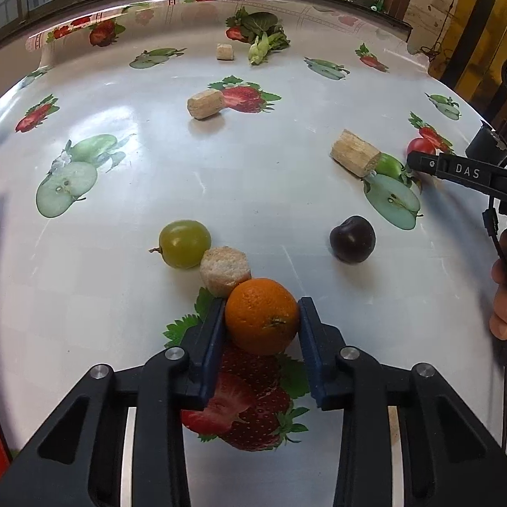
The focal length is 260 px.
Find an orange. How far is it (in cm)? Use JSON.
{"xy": [263, 316], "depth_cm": 10.2}
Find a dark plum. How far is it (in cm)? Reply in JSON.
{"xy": [352, 239], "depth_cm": 13.9}
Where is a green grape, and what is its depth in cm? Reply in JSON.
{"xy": [185, 243], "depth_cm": 12.3}
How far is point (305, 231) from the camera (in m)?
0.162
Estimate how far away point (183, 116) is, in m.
0.210
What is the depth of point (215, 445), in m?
0.092
